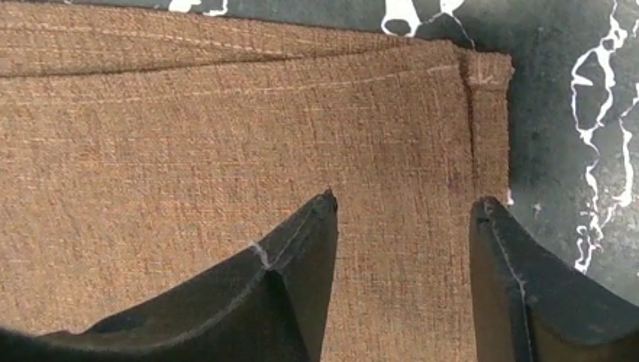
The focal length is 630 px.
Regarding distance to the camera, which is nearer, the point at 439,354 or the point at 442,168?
the point at 442,168

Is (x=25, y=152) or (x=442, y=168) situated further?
(x=25, y=152)

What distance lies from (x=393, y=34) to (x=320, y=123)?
0.115ft

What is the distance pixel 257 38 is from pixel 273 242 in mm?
89

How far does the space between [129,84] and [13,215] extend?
0.246ft

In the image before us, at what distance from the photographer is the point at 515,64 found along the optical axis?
16.4cm

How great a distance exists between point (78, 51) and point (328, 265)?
0.12 m

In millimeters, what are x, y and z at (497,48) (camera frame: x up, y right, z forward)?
(36, 49, 165)

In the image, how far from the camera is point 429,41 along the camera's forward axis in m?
0.17

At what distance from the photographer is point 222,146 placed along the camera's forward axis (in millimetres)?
204

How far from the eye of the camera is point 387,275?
0.20m

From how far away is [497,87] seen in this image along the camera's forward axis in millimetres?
164

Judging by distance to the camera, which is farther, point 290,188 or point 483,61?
point 290,188

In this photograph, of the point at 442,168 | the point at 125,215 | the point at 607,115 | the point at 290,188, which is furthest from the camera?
the point at 125,215

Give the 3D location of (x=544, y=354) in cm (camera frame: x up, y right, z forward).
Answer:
(-1.7, 2.2, 5.9)

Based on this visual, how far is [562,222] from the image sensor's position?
176 millimetres

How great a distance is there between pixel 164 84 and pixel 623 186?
139 mm

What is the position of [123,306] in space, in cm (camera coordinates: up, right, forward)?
(-4.4, -6.8, 24.3)

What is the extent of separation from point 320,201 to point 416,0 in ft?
0.21

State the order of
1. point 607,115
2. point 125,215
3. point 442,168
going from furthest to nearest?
point 125,215 > point 442,168 > point 607,115

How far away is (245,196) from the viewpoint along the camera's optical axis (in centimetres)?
20.8

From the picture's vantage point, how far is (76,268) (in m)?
0.24

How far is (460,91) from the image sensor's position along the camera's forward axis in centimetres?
16.9
